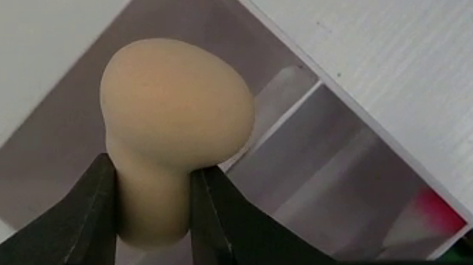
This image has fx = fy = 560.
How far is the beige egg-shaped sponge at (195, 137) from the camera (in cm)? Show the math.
Actual size: about 3.4 cm
Endpoints: (107, 149), (251, 131)
Size in pixels = sqrt((251 - 107)^2 + (149 - 131)^2) = 145 px
Distance = focal length * actual size / size in pixels = 560 * 3.4 / 145 = 13.1 cm
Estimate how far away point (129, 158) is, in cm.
13.0
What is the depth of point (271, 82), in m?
0.263
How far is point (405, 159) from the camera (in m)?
0.146
